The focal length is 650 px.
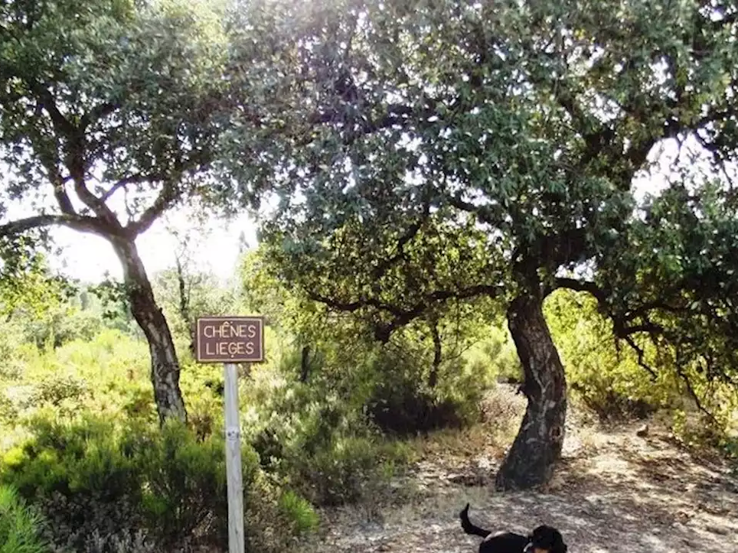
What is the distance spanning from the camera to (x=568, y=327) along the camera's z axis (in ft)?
38.5

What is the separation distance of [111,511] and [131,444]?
703 millimetres

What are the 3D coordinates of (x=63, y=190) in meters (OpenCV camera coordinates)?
(-4.27, -1.20, 9.51)

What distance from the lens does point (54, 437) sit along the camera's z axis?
22.3ft

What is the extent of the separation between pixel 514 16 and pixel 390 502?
5.80 m

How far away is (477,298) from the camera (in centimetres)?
981

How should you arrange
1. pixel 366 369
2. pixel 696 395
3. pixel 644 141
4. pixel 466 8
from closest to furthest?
pixel 466 8 < pixel 644 141 < pixel 696 395 < pixel 366 369

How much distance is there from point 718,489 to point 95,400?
11.8 meters

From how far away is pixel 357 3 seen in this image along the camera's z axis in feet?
21.0

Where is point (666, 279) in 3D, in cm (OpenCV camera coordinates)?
(343, 3, 733)

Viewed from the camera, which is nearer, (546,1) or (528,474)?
(546,1)

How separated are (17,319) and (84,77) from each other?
1824 centimetres

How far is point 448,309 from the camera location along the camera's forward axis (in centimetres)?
1020

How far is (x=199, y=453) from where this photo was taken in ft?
20.7

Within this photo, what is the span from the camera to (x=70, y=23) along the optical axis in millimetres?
7789

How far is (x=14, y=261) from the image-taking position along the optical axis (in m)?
9.63

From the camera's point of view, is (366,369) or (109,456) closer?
(109,456)

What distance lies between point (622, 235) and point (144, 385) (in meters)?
12.3

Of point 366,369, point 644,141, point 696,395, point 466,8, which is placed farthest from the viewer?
point 366,369

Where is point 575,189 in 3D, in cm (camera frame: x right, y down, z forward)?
(206, -87, 641)

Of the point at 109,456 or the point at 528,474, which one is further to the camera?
the point at 528,474

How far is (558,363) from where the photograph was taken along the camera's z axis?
8.99 metres

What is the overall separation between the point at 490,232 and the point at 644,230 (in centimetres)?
227
